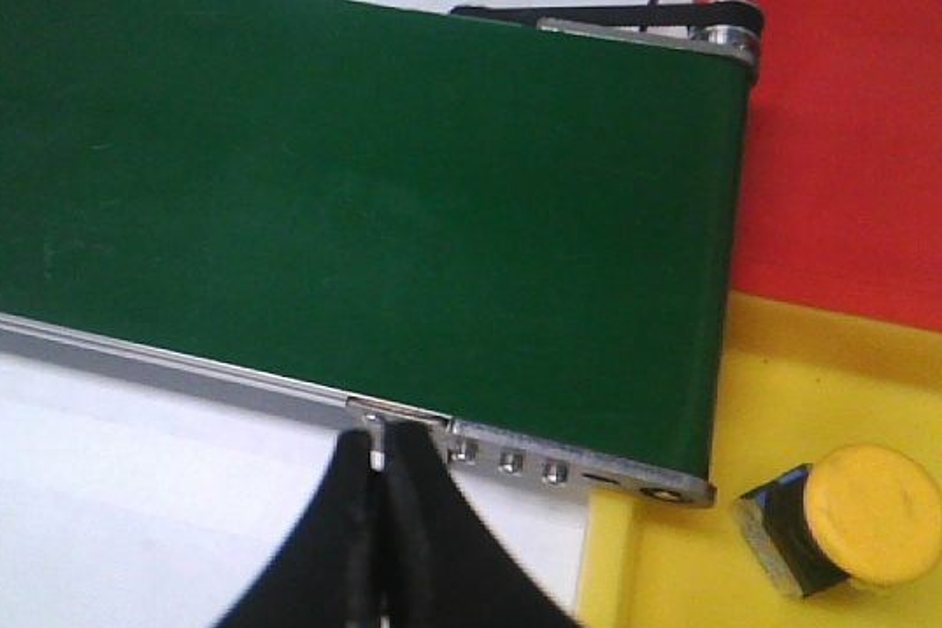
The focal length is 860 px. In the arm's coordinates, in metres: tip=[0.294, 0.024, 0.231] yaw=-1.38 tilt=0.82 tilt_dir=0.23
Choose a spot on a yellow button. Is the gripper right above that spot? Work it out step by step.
Yellow button: pixel (874, 504)
Where the gripper would land: (420, 598)
Gap right in the picture ≈ 0.127 m
Gap up in the picture ≈ 0.021 m
Picture right, in the arm's axes = (cos(yaw), sin(yaw)) = (cos(-1.38), sin(-1.38)) = (0.190, -0.982)
Picture up, in the arm's axes = (-sin(yaw), cos(yaw)) = (0.982, 0.190)
Move = gap right × picture right + gap up × picture up = 0.127 × (0.190, -0.982) + 0.021 × (0.982, 0.190) = (0.045, -0.121) m
New position = tip + move = (0.294, 0.024) + (0.045, -0.121) = (0.339, -0.097) m
Distance to move = √(0.045² + (-0.121)²) = 0.129 m
Lined up (within 0.02 m)? 0.129 ≥ 0.02, so no
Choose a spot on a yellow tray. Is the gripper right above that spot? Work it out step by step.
Yellow tray: pixel (674, 592)
Where the gripper would land: (420, 598)
Gap right in the picture ≈ 0.089 m
Gap up in the picture ≈ 0.005 m
Picture right, in the arm's axes = (cos(yaw), sin(yaw)) = (cos(-1.38), sin(-1.38)) = (0.190, -0.982)
Picture up, in the arm's axes = (-sin(yaw), cos(yaw)) = (0.982, 0.190)
Move = gap right × picture right + gap up × picture up = 0.089 × (0.190, -0.982) + 0.005 × (0.982, 0.190) = (0.022, -0.086) m
New position = tip + move = (0.294, 0.024) + (0.022, -0.086) = (0.316, -0.062) m
Distance to move = √(0.022² + (-0.086)²) = 0.089 m
Lined up (within 0.02 m)? 0.089 ≥ 0.02, so no
